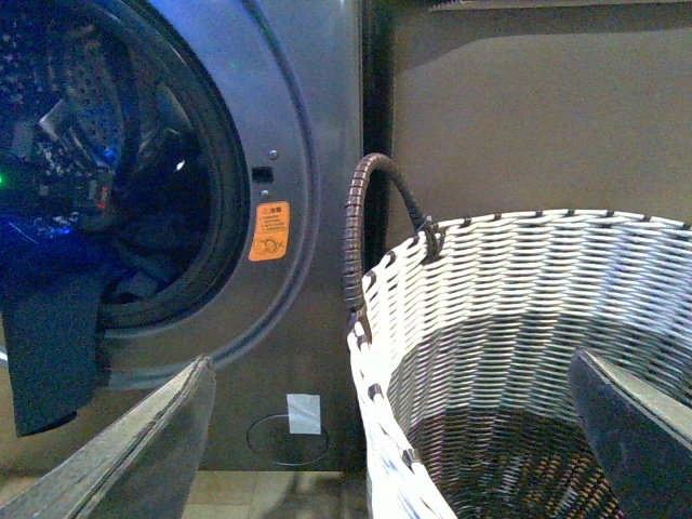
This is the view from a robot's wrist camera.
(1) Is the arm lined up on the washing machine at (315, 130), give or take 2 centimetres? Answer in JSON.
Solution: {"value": false}
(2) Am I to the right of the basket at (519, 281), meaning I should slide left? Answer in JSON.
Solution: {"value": false}
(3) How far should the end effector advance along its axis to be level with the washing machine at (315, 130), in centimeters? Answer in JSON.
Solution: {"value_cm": 29.6}
